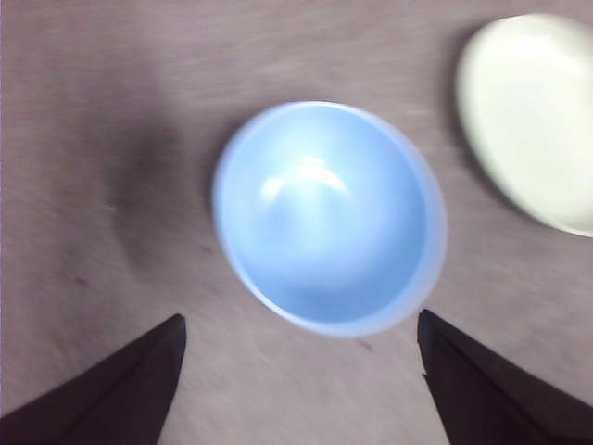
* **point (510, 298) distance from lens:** 32.8 centimeters
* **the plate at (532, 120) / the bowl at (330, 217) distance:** 21.6 centimeters
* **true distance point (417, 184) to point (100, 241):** 20.5 centimeters
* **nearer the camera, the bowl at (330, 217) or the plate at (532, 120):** the bowl
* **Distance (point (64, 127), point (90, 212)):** 5.8 centimeters
